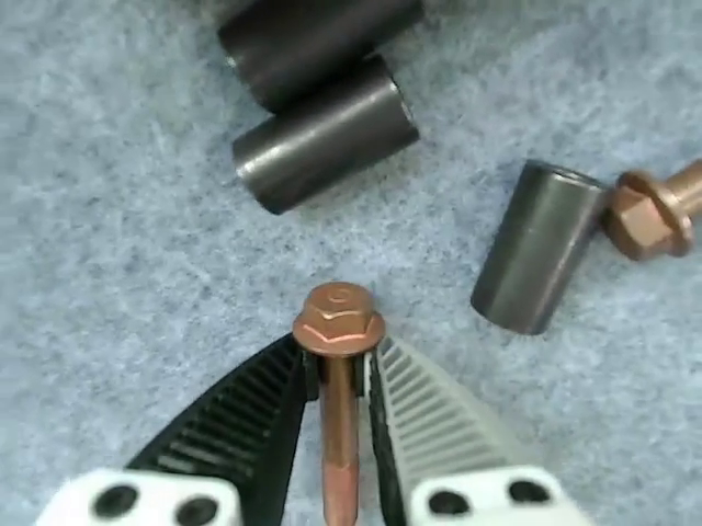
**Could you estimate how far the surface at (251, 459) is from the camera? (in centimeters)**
Approximately 8.4 cm.

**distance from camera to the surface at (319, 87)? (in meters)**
0.094 m from the camera.

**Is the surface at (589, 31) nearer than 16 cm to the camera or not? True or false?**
true

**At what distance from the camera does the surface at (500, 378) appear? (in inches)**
About 5.1 in.

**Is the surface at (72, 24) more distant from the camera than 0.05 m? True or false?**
true

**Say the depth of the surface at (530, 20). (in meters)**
It's about 0.096 m away.

